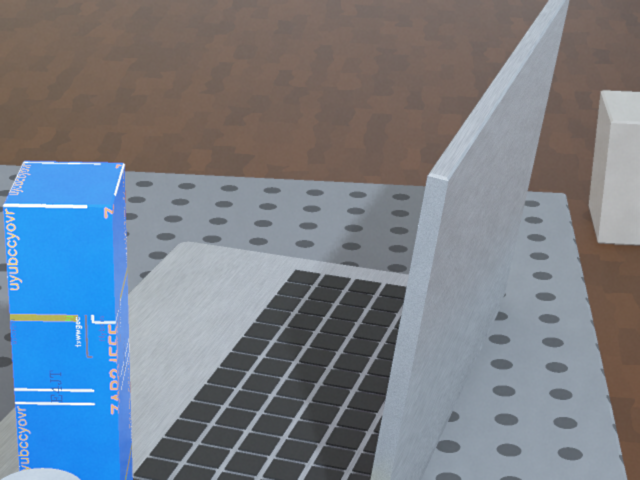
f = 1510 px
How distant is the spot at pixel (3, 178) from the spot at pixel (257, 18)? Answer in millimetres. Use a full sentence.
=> A string stretched from the spot at pixel (257, 18) to the spot at pixel (3, 178) would measure 3580 mm.
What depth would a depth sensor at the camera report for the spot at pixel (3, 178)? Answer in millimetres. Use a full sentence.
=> The camera's distance to the spot at pixel (3, 178) comes out to 1079 mm.
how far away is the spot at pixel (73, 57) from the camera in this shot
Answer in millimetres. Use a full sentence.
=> The z-distance from the camera to the spot at pixel (73, 57) is 4178 mm.
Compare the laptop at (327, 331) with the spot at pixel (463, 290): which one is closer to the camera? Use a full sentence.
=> Between the laptop at (327, 331) and the spot at pixel (463, 290), the one more in the foreground is the spot at pixel (463, 290).
